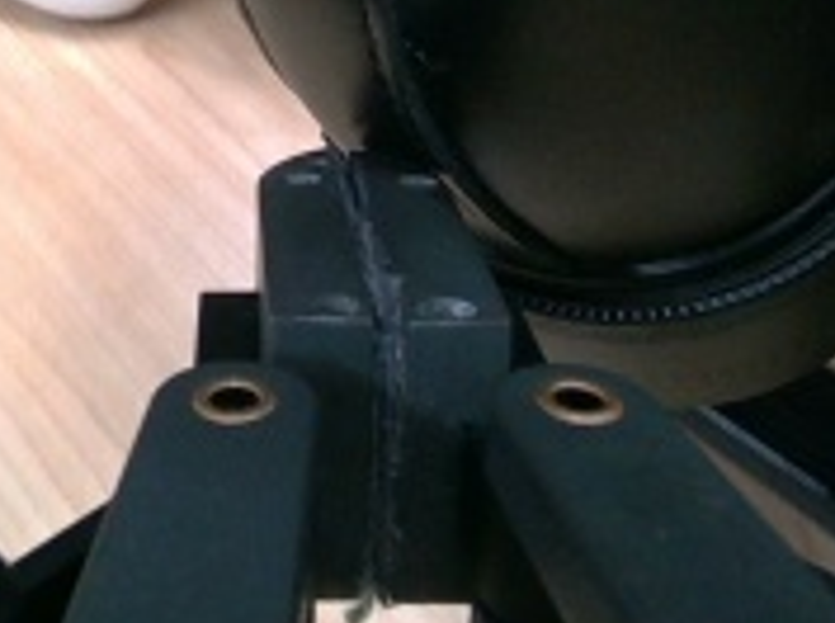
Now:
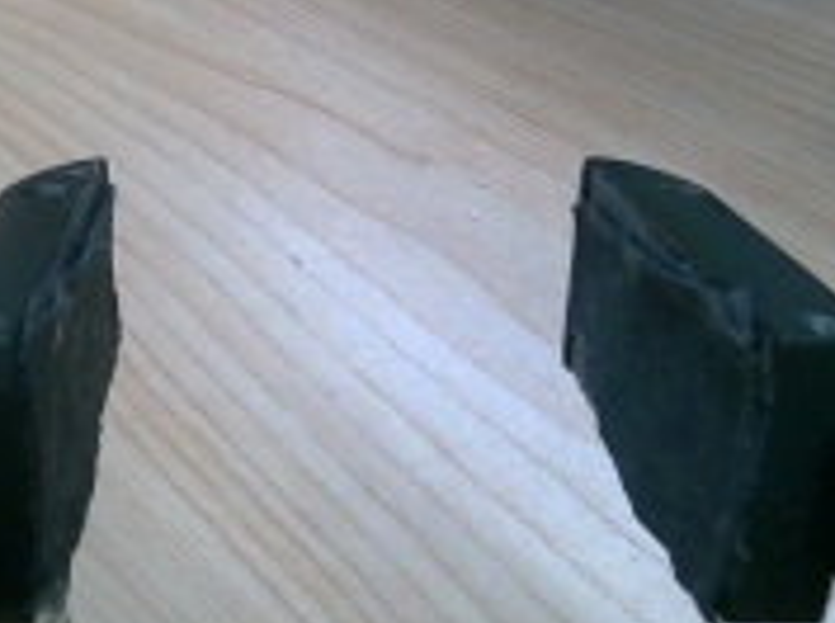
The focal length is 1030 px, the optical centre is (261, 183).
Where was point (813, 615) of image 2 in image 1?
on the gripper
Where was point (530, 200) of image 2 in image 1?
out of view
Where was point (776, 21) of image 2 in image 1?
out of view
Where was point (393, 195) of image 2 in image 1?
out of view
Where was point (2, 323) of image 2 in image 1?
on the gripper
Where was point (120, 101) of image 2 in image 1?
out of view
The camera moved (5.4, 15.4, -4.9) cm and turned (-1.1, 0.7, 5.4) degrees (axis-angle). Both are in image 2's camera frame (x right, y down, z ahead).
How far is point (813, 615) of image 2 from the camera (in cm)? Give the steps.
Same point in image 1: it moves with the camera, so can't triangulate
Estimated depth ~ 7.7 cm
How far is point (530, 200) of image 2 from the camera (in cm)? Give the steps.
Same point in image 1: out of view, so can't triangulate
Estimated depth ~ 20.5 cm
